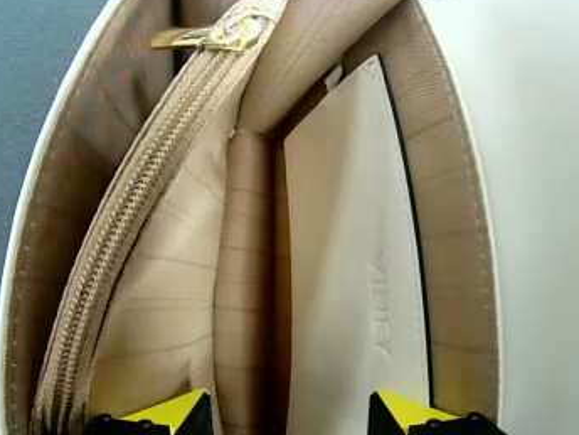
How far does the camera sit from pixel [7, 113]?
Answer:
Roughly 12.6 centimeters
What's the camera depth reading for pixel [455, 312]?
Answer:
Roughly 9.6 centimeters
depth from camera for pixel [460, 228]
Answer:
Roughly 9.7 centimeters
How far does the camera sit from pixel [10, 75]?
Answer:
Roughly 12.6 centimeters
